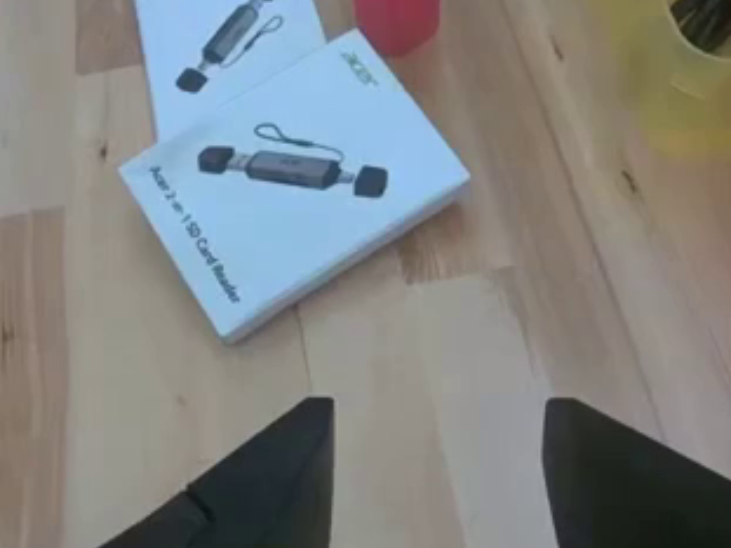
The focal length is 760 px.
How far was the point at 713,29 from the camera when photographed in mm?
330

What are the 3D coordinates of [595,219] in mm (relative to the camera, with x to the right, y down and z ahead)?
(95, -22, 316)

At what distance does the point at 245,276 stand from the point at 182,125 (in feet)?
0.273

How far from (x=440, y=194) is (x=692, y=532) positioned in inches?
9.44

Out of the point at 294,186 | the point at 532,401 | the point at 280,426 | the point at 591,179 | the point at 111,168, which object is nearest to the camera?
the point at 280,426

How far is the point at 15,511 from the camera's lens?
0.908ft

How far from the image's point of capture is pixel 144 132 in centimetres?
35.4

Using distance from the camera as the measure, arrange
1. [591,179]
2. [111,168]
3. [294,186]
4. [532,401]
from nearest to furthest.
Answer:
[532,401] → [294,186] → [591,179] → [111,168]

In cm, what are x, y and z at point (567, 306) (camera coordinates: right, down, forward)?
(7.9, 1.3, 29.9)

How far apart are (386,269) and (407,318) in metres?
0.024

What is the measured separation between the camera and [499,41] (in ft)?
1.196

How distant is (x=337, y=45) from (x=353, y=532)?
7.65 inches

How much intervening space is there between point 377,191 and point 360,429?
92 millimetres

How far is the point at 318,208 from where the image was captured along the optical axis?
299 mm

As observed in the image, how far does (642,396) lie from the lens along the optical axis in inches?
11.02

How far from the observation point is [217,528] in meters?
0.067

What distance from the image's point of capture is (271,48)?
0.349 m

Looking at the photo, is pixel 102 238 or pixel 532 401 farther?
pixel 102 238

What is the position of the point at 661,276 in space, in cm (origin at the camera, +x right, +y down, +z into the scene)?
(11.7, 0.1, 30.2)

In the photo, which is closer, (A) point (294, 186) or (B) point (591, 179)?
(A) point (294, 186)

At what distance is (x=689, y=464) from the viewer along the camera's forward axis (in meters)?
0.083

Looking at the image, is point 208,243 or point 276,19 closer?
point 208,243

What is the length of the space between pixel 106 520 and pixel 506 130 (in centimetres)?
22.8
